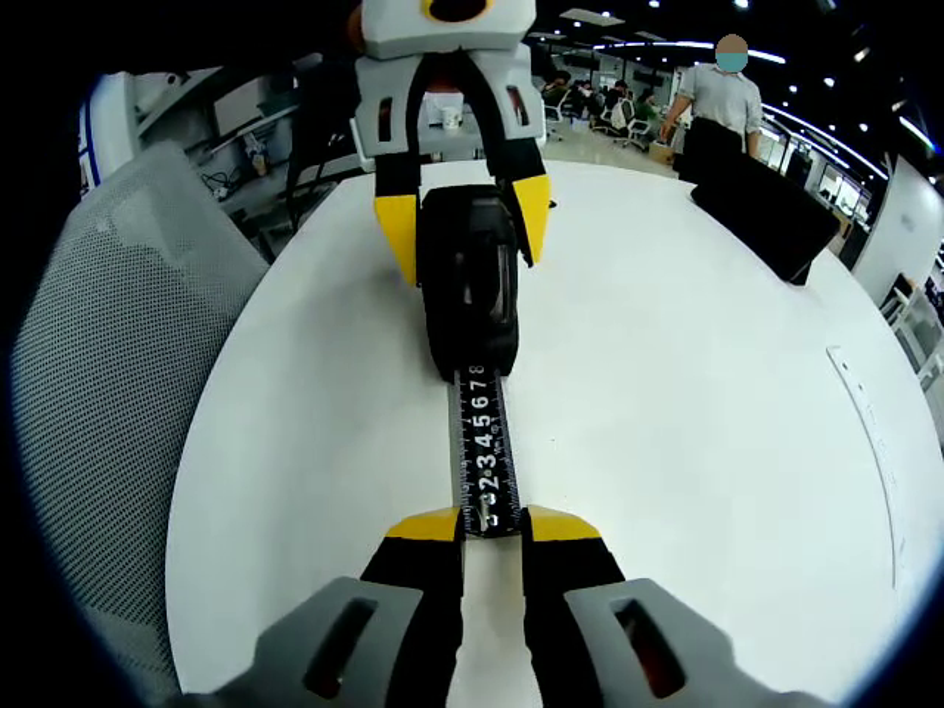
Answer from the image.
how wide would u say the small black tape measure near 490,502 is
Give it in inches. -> 0.9 inches.
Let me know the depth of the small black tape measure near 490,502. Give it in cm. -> 11.7 centimetres.
